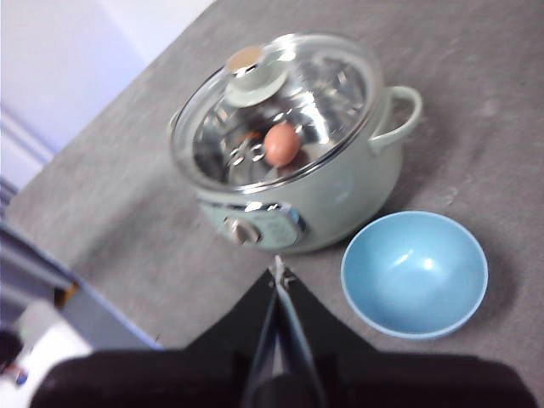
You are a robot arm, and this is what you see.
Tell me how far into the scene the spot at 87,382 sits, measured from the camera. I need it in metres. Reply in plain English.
Roughly 0.052 m from the viewpoint.
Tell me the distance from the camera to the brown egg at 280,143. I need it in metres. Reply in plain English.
0.445 m, roughly.
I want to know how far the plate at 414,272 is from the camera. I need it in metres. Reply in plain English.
0.376 m or so.
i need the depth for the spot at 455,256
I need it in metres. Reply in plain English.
I'd say 0.353 m.
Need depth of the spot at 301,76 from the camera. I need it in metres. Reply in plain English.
It's roughly 0.469 m from the lens.
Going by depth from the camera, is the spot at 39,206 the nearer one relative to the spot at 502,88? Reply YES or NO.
NO
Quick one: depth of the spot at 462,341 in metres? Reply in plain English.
It's 0.334 m away.
